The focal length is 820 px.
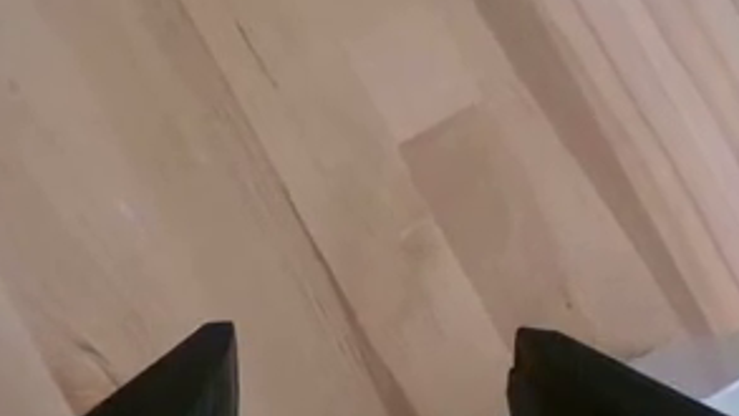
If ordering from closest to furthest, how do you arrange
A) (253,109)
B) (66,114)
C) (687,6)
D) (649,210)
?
(66,114), (253,109), (649,210), (687,6)

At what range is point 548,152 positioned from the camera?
0.328 meters

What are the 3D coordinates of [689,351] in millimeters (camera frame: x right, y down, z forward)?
(114, 52, 302)

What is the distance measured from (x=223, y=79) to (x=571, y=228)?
0.480ft

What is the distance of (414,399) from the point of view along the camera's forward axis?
276 mm

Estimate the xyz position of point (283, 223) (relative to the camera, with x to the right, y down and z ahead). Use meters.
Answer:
(-0.029, 0.005, 0.268)

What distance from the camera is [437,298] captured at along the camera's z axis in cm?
28.9

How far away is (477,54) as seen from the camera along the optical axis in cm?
32.3

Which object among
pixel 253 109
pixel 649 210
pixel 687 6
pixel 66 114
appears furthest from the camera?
pixel 687 6

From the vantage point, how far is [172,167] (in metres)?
0.255

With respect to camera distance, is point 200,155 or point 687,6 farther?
point 687,6

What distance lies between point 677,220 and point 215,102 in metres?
0.202

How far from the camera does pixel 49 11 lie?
247mm

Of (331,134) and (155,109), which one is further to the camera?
(331,134)

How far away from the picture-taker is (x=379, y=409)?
10.60 inches

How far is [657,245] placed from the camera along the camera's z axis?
0.343 m

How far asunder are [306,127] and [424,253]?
0.060 metres

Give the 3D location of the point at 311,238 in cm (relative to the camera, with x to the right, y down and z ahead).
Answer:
(-2.0, 1.0, 27.2)

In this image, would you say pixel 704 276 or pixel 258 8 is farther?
pixel 704 276

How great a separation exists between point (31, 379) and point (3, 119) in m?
0.076

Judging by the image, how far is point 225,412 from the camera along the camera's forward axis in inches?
3.54

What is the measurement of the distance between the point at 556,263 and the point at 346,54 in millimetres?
112

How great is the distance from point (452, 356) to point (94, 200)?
131mm
